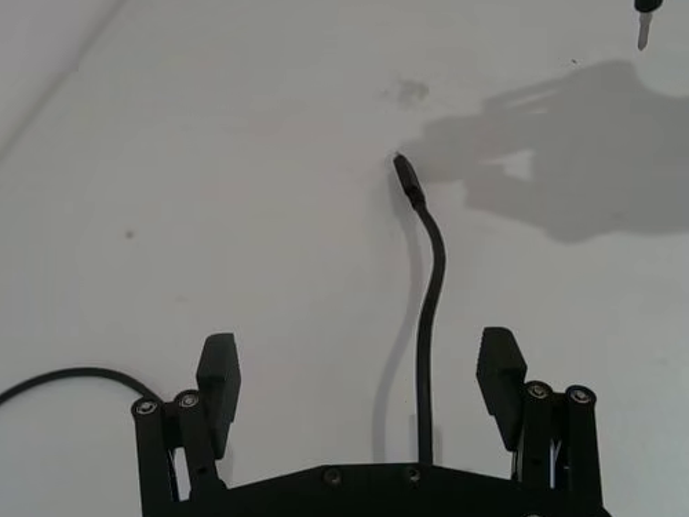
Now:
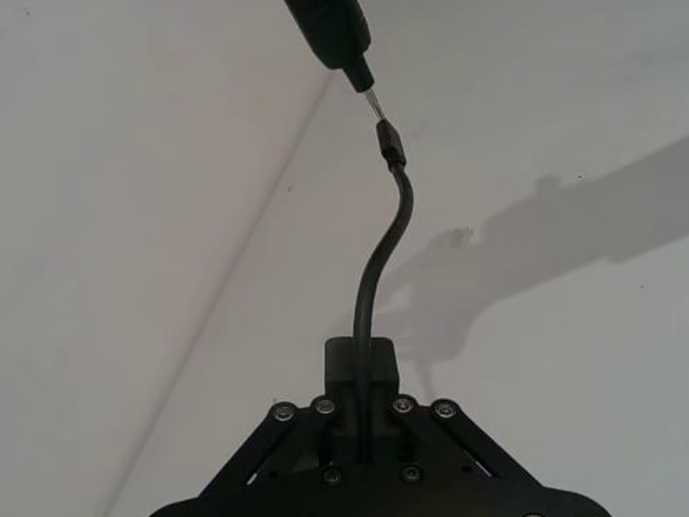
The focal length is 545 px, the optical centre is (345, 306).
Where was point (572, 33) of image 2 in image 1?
out of view
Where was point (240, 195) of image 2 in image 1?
out of view
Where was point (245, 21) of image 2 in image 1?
out of view
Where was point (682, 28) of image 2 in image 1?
out of view
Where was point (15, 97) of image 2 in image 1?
out of view
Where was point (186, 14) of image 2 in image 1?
out of view
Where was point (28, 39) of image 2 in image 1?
out of view
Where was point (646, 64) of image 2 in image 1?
out of view
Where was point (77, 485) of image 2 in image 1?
out of view
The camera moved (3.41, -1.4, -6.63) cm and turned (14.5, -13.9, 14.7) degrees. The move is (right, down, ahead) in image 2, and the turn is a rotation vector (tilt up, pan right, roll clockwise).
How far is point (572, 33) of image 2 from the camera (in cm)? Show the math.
Match in image 1: out of view, so can't triangulate
Depth by eye ≈ 40.1 cm
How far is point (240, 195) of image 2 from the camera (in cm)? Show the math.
Match in image 1: out of view, so can't triangulate
Depth by eye ≈ 46.4 cm
